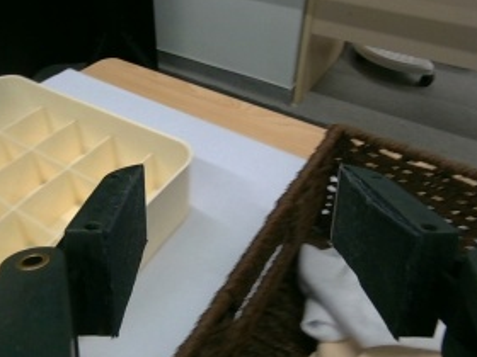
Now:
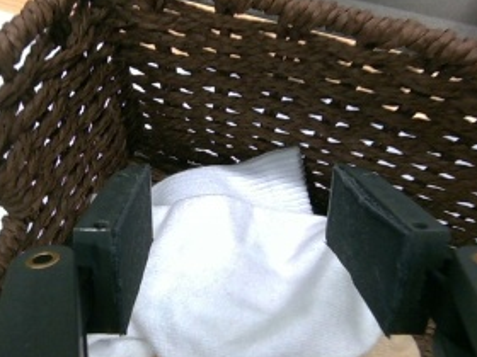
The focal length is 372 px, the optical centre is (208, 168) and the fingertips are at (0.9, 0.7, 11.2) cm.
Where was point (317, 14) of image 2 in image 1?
[457, 169]
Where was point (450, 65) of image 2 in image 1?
out of view
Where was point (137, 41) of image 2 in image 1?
[346, 165]
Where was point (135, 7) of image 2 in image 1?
[352, 150]
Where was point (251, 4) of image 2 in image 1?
[421, 159]
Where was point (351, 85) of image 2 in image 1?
[472, 206]
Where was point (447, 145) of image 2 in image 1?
out of view
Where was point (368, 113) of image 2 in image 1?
out of view
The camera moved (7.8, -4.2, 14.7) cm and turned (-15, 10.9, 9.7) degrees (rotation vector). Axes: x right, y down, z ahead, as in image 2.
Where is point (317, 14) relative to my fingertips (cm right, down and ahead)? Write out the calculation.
Same point in image 1: (457, 169)
Lens distortion: too large to triangulate
Estimated depth ≈ 12.4 cm
Right of the camera = (x − centre x) × depth ÷ focal length = (317 − 208) × 12.4 ÷ 372 = 3.6 cm
Down from the camera = (y − centre y) × depth ÷ focal length = (14 − 168) × 12.4 ÷ 372 = -5.1 cm
From the fingertips = (right, down, depth) − fingertips = (3.6, -5.1, 12.4) − (0.9, 0.7, 11.2) = (2.7, -5.8, 1.2) cm
If I closed now, would that point be between the fingertips? no
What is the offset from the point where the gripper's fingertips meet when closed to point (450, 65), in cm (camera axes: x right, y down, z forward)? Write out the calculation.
Same point in image 1: out of view, so can't triangulate
Estimated depth ≈ 12.1 cm
Right of the camera = (x − centre x) × depth ÷ focal length = (450 − 208) × 12.1 ÷ 372 = 7.9 cm
Down from the camera = (y − centre y) × depth ÷ focal length = (65 − 168) × 12.1 ÷ 372 = -3.4 cm
From the fingertips = (right, down, depth) − fingertips = (7.9, -3.4, 12.1) − (0.9, 0.7, 11.2) = (7.0, -4.1, 0.9) cm
If I closed now, would that point be between the fingertips? no
